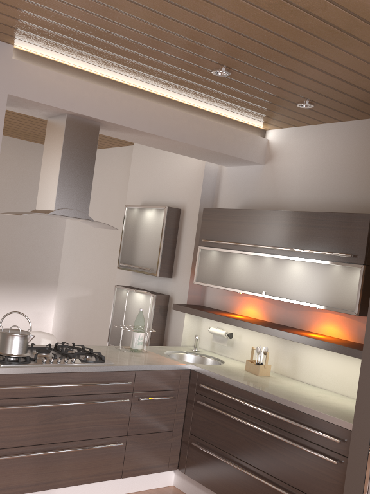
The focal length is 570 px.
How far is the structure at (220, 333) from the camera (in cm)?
450.7
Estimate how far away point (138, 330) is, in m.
4.181
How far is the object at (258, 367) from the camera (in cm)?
401.8
